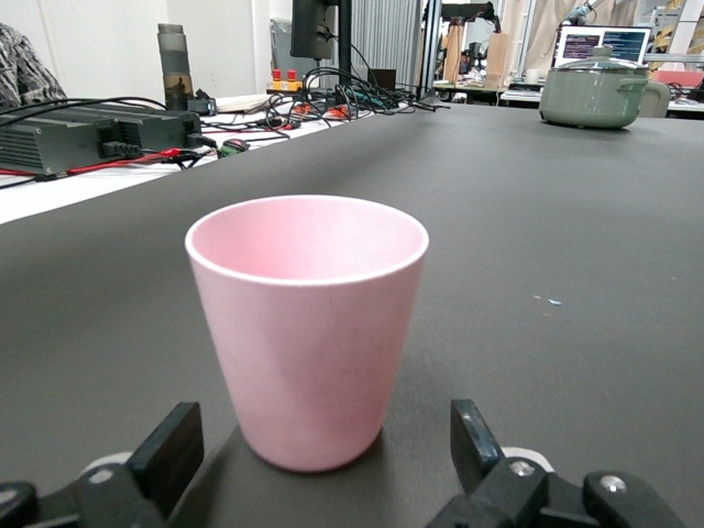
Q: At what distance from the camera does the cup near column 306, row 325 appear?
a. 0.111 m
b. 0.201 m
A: a
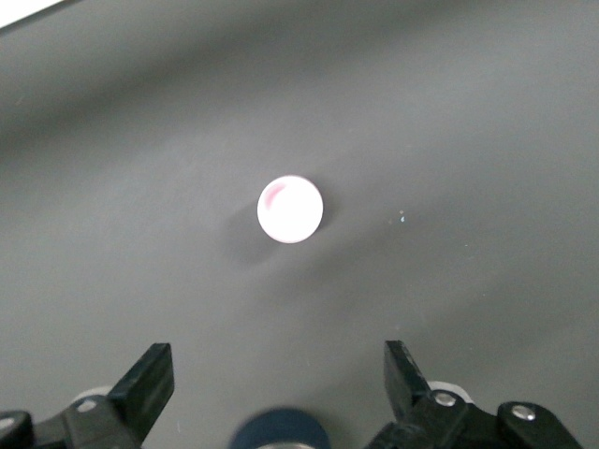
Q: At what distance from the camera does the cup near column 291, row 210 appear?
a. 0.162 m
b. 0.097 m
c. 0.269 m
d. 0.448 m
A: d
